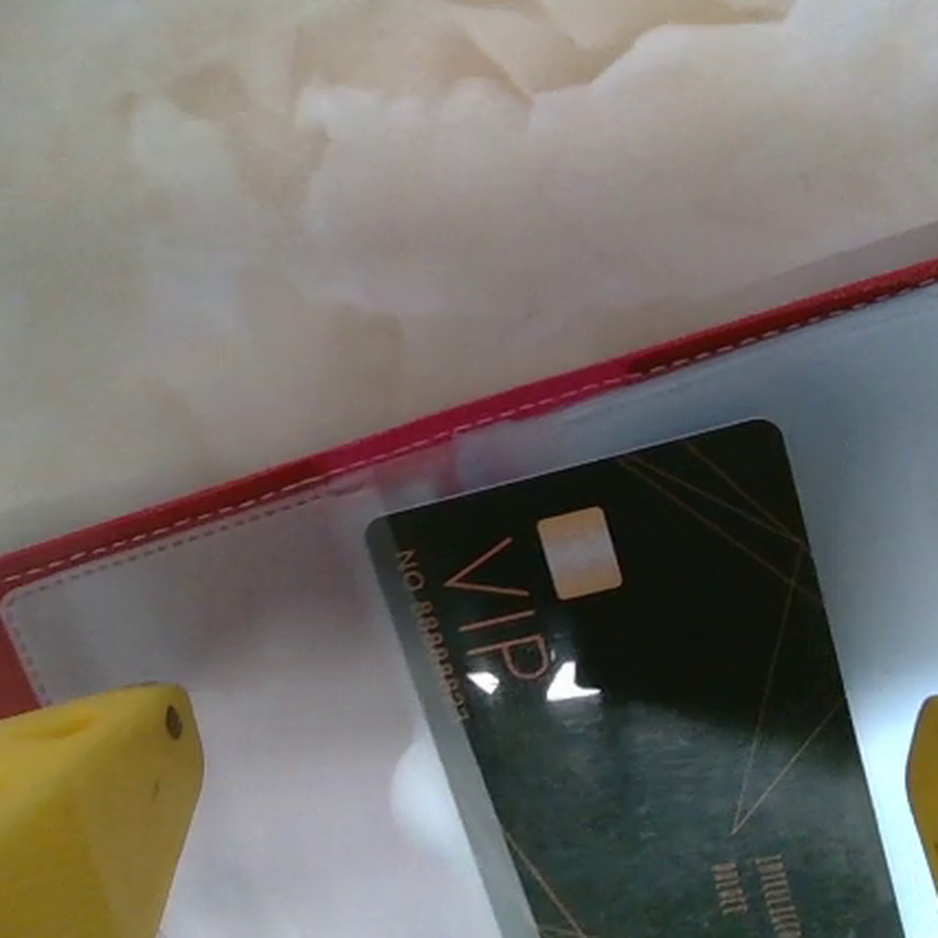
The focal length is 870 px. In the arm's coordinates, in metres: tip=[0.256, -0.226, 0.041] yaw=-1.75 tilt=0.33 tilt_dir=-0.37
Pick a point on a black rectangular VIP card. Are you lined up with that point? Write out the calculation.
Black rectangular VIP card: pixel (613, 618)
Where the gripper would land: (544, 657)
Offset right in the picture ≈ 0.009 m
Offset up in the picture ≈ 0.006 m
Picture right, in the arm's axes = (cos(yaw), sin(yaw)) = (cos(-1.75), sin(-1.75)) = (-0.178, -0.984)
Picture up, in the arm's axes = (-sin(yaw), cos(yaw)) = (0.984, -0.178)
Move = offset right * picture right + offset up * picture up = 0.009 * (-0.178, -0.984) + 0.006 * (0.984, -0.178) = (0.004, -0.010) m
Target = tip + move = (0.256, -0.226) + (0.004, -0.010) = (0.260, -0.236) m
Distance to move = sqrt(0.004^2 + (-0.010)^2) = 0.011 m
Lined up (within 0.02 m)? 0.011 < 0.02, so yes
